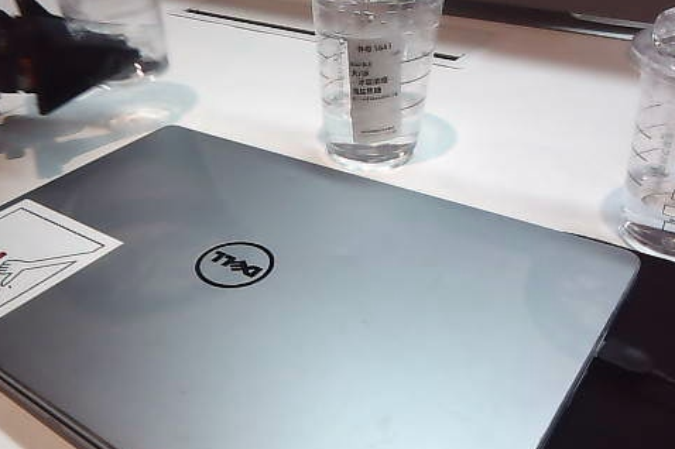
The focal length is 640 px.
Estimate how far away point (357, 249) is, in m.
0.32
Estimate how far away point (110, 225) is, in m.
0.36
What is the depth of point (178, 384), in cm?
25.6
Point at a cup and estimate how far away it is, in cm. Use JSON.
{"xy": [667, 192], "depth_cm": 32.2}
